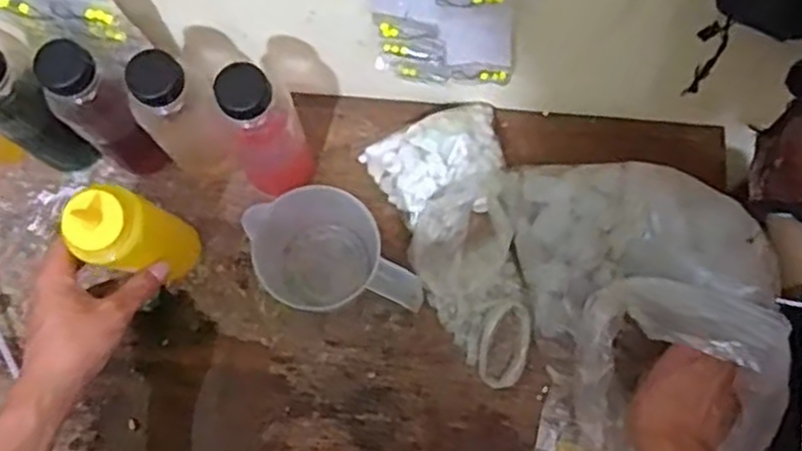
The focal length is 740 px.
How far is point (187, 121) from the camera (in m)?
0.593
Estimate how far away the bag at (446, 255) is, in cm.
68.0
